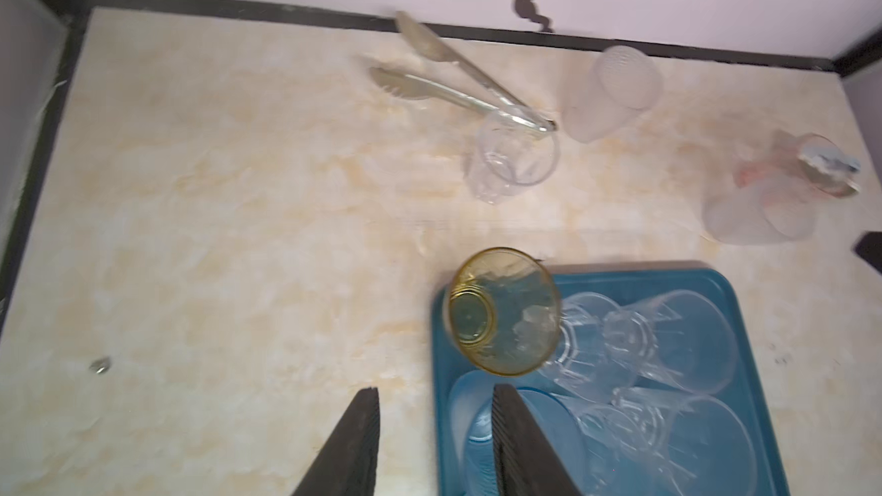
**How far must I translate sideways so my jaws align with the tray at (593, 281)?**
19.0 cm right

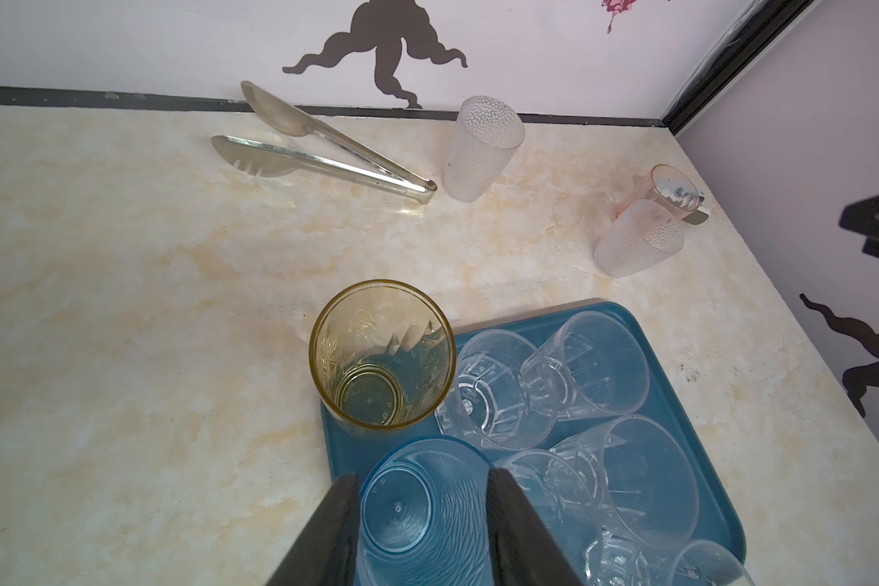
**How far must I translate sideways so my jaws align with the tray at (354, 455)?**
5.4 cm left

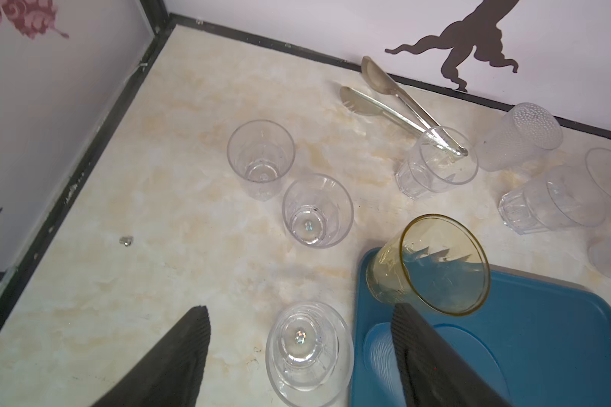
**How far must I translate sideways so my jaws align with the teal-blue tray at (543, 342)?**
32.6 cm right

